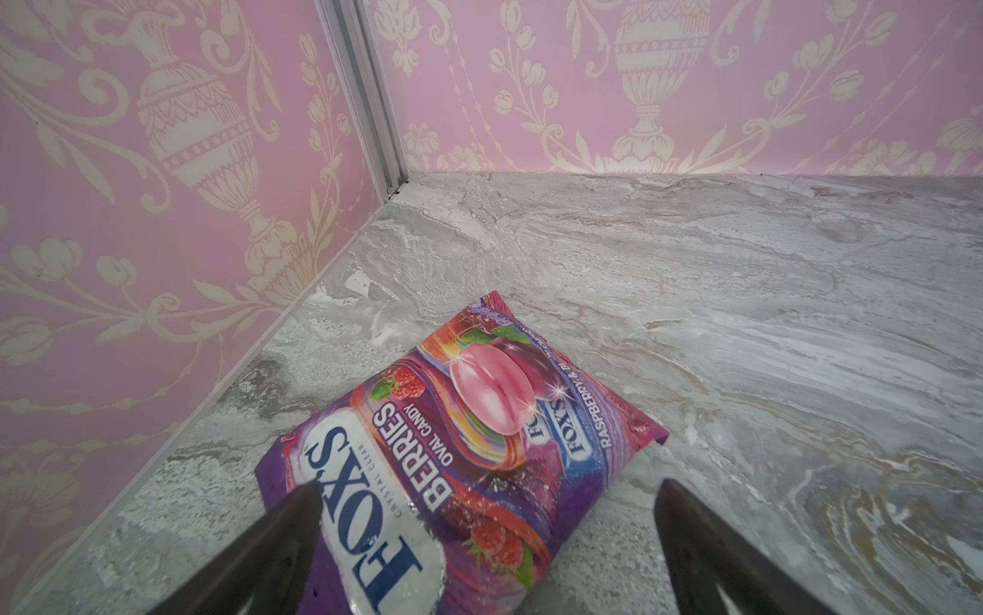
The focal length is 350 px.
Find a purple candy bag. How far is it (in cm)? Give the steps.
Position in the image: (477, 416)
Endpoints: (343, 396), (544, 576)
Size in pixels = sqrt((544 - 343)^2 + (576 - 396)^2) = 270 px
Actual size ≈ 12.0 cm
Depth = focal length * actual size / size in pixels = 350 * 12.0 / 270 = 15.6 cm
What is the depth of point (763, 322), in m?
0.22
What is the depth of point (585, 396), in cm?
16.0
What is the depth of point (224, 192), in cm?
28.5
